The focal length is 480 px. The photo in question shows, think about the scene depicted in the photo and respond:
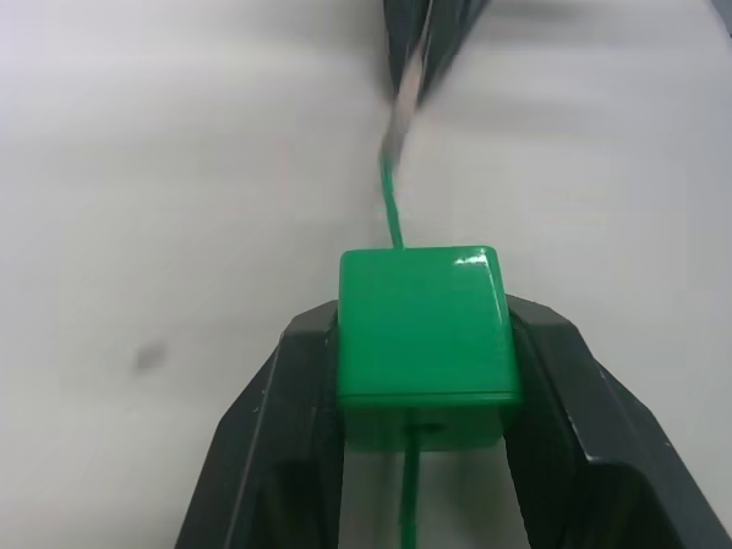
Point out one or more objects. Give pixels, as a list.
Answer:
- green lace (394, 210)

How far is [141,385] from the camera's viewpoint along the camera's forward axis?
104 mm

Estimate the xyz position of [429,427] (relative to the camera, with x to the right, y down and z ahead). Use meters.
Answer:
(0.010, 0.025, 0.079)

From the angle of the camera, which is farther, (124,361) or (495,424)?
(124,361)

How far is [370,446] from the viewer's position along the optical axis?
8.6cm

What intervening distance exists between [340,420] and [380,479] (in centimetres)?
2.1

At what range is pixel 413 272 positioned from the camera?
0.268 ft

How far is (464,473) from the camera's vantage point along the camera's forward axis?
0.089 meters

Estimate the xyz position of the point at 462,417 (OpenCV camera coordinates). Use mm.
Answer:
(15, 22, 75)

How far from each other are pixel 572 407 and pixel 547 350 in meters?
0.010

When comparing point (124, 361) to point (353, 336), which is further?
point (124, 361)

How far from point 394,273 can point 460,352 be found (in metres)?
0.017

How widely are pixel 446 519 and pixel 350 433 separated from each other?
25 mm

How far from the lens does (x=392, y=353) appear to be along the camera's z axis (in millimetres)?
75

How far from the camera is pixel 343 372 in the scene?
0.075 metres

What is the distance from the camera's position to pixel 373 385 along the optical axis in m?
0.074

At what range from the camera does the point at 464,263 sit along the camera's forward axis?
0.082 metres
